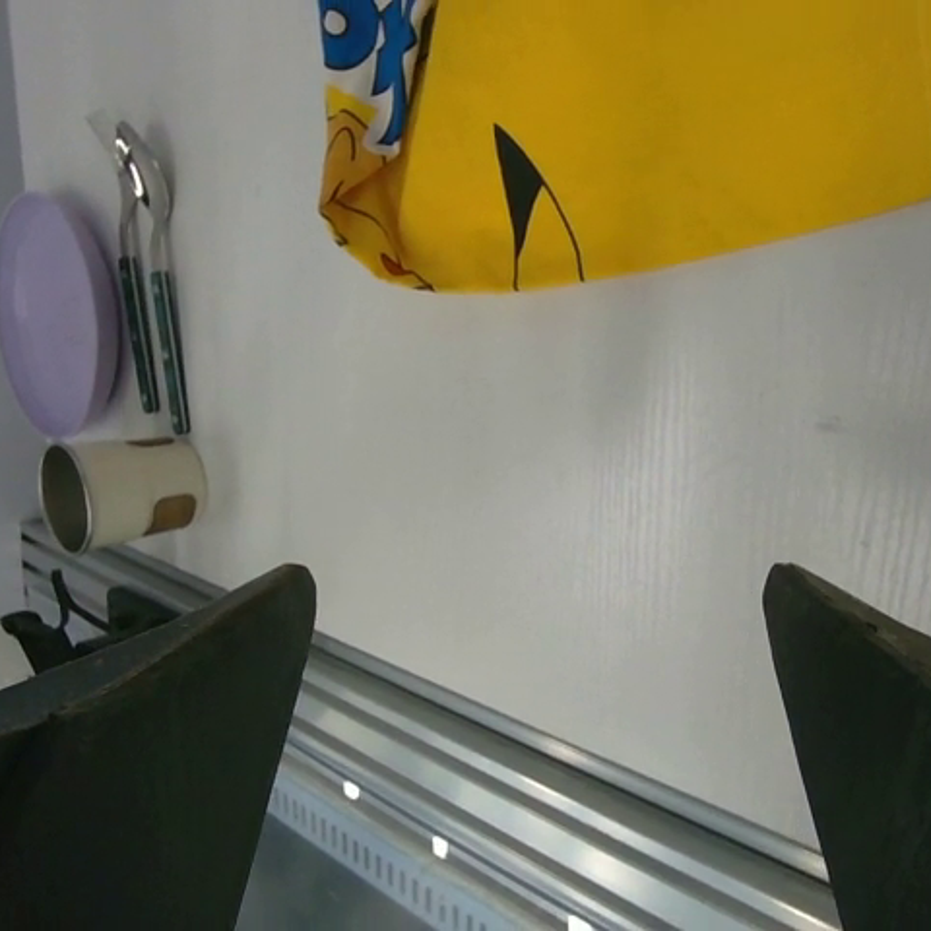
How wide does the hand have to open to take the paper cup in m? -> ~0.068 m
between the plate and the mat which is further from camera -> The plate
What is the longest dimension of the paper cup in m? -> ~0.108 m
